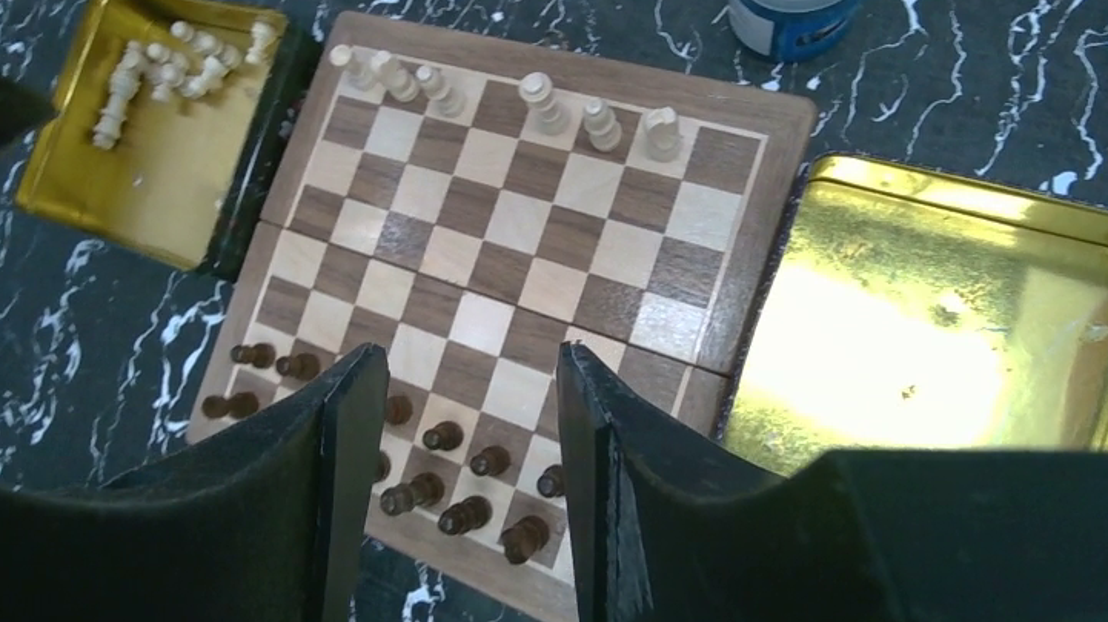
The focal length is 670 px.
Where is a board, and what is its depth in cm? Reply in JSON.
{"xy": [466, 241], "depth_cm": 36.8}
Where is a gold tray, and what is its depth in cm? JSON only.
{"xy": [955, 326], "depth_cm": 30.9}
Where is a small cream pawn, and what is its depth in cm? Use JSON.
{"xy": [440, 91], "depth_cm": 35.7}
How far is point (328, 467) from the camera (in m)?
0.095
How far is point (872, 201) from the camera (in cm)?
32.8
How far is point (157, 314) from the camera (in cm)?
45.6
